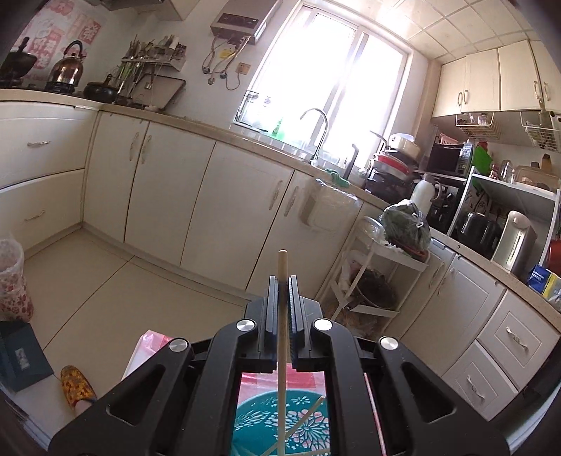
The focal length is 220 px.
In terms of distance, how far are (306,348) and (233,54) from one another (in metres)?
1.691

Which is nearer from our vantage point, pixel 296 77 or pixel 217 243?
pixel 217 243

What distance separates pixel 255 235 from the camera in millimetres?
1016

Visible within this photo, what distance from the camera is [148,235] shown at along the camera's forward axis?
99.2cm

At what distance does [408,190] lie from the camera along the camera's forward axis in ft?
4.075

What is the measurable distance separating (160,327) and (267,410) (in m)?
0.811

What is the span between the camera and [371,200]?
3.243 feet

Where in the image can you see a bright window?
[326, 70]

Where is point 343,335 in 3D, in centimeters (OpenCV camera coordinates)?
(2.3, 3.9, 6.8)

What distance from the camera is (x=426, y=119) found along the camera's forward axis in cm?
129.2

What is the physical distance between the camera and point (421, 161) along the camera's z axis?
4.062 feet

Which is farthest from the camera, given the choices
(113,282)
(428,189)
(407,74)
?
(407,74)

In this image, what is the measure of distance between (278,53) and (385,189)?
1273 millimetres

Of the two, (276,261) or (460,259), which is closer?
(460,259)

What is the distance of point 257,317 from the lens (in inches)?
3.35

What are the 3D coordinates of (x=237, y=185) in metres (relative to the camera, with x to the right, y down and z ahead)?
(-0.185, -0.192, 0.938)

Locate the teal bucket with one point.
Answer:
(252, 421)

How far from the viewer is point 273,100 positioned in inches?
53.61

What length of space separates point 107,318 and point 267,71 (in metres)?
1.760
